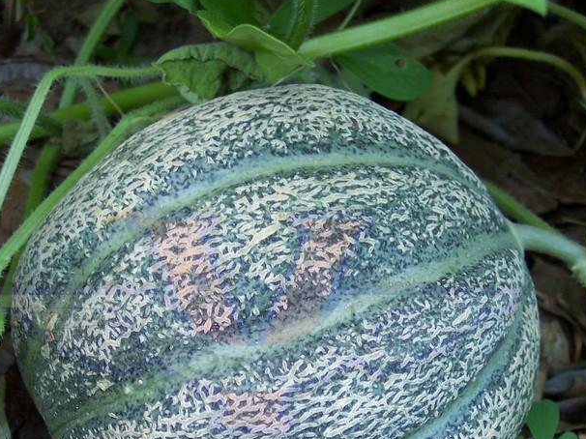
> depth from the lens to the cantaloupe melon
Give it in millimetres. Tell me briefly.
Depth: 399 millimeters.
